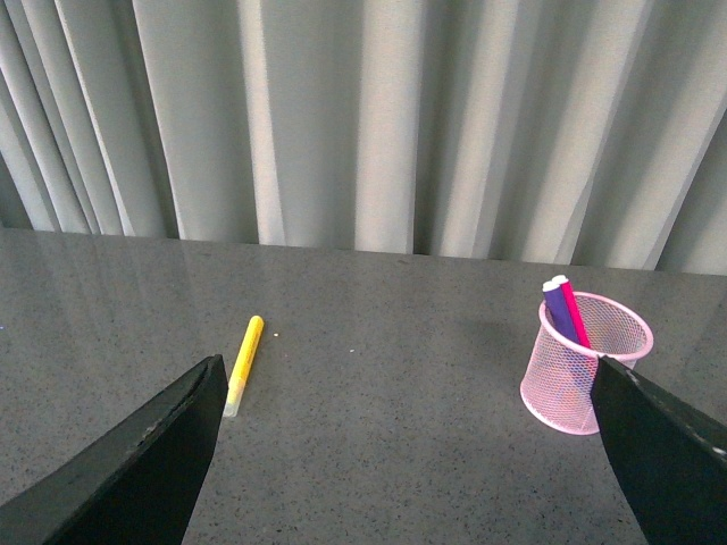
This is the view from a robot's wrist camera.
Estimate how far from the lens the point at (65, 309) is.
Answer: ~53.0 centimeters.
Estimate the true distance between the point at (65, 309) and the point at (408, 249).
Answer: ~45.1 centimeters.
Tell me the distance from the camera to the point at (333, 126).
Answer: ~61.0 centimeters.
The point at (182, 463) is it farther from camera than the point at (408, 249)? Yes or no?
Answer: No.
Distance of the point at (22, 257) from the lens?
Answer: ~63.5 centimeters.
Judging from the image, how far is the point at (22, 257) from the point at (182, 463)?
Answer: ~71.8 centimeters.
